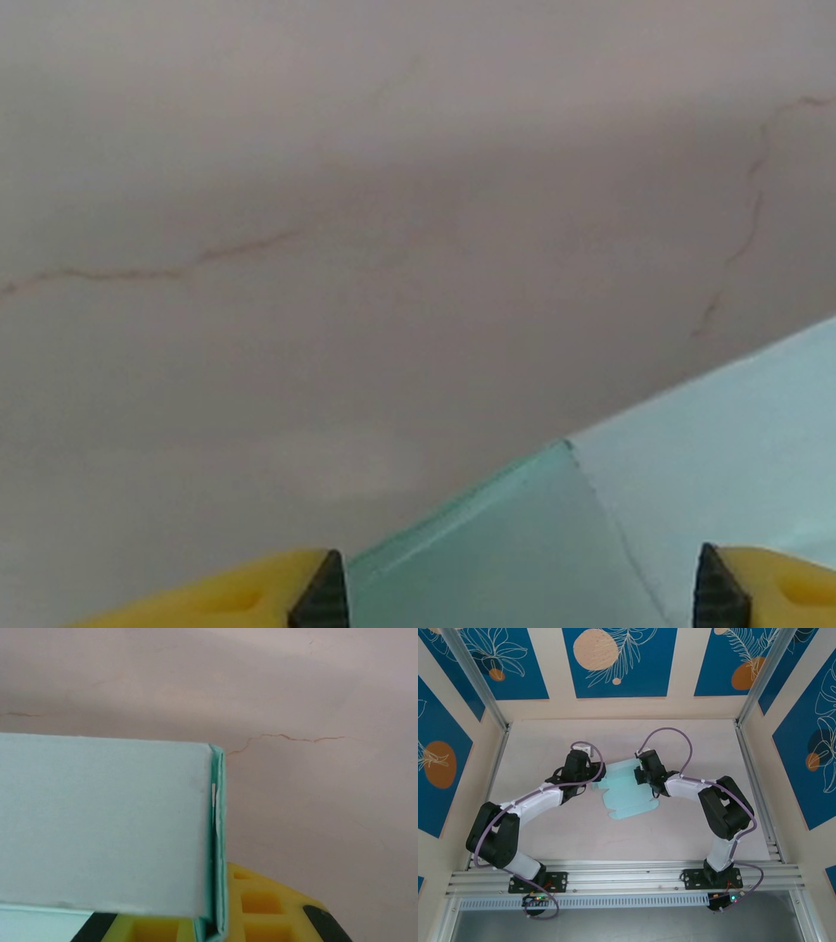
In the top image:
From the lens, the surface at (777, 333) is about 27.5 centimetres away.
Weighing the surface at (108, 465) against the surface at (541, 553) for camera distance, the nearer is the surface at (541, 553).
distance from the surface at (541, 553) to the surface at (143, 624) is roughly 6.0 centimetres
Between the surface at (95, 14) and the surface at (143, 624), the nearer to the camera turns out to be the surface at (143, 624).
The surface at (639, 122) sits 29.0 centimetres from the camera.
